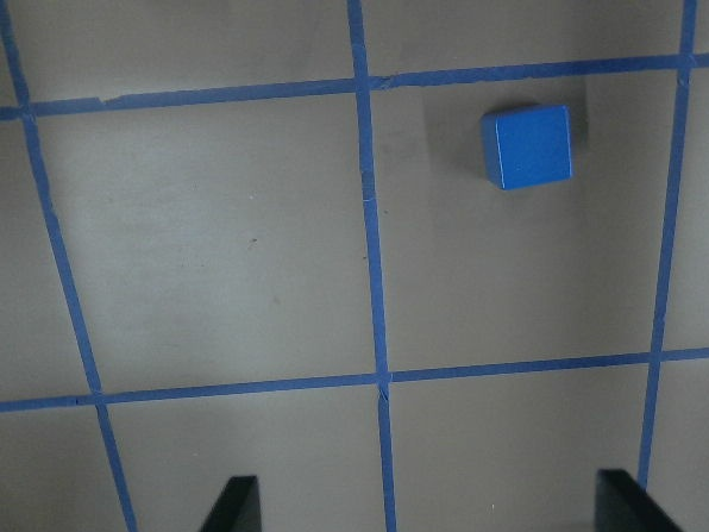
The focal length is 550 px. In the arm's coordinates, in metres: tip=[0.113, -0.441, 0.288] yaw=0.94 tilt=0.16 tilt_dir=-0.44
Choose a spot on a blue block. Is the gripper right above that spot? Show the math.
Blue block: at (527, 139)
Going straight down, the gripper lands at: (388, 266)
Gap right in the image ≈ 0.092 m
Gap up in the image ≈ 0.096 m
Image right, in the arm's axes = (cos(yaw), sin(yaw)) = (cos(0.94), sin(0.94)) = (0.590, 0.808)
Image up, in the arm's axes = (-sin(yaw), cos(yaw)) = (-0.808, 0.590)
Move = gap right × image right + gap up × image up = 0.092 × (0.590, 0.808) + 0.096 × (-0.808, 0.590) = (-0.023, 0.131) m
Goal = tip + move = (0.113, -0.441) + (-0.023, 0.131) = (0.090, -0.310) m
Length of the move = √((-0.023)² + 0.131²) = 0.133 m
Lined up (within 0.02 m)? 0.133 ≥ 0.02, so no
